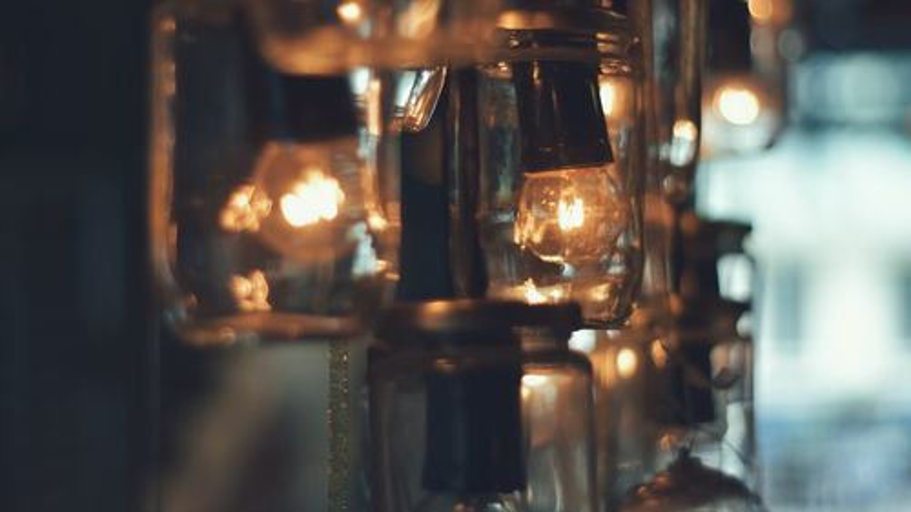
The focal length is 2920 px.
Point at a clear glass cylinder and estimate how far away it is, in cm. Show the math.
Position in the image: (562, 168)
Opposite edges: (554, 15), (591, 325)
Size in pixels = √((591 - 554)² + (325 - 15)²) = 312 px
Real size ≈ 12.5 cm
Distance from the camera = focal length · real size / size in pixels = 2920 · 12.5 / 312 = 117.0 cm
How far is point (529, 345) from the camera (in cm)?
111.9
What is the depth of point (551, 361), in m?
1.131
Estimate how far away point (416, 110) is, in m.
1.162
